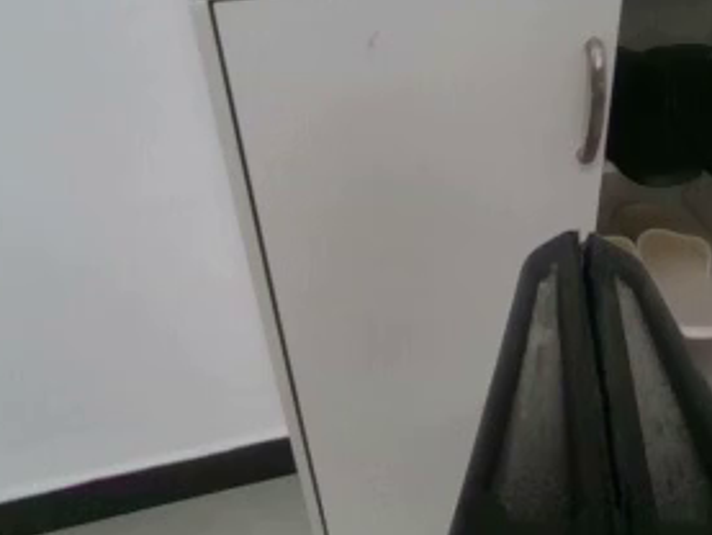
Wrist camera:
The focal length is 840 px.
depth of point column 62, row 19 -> 85.0 centimeters
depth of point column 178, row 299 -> 107.8 centimeters
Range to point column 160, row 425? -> 120.4 centimeters
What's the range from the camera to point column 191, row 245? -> 103.2 centimeters
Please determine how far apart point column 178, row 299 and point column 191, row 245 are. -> 8.3 centimeters
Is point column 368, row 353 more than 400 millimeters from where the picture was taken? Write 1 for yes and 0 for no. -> 1
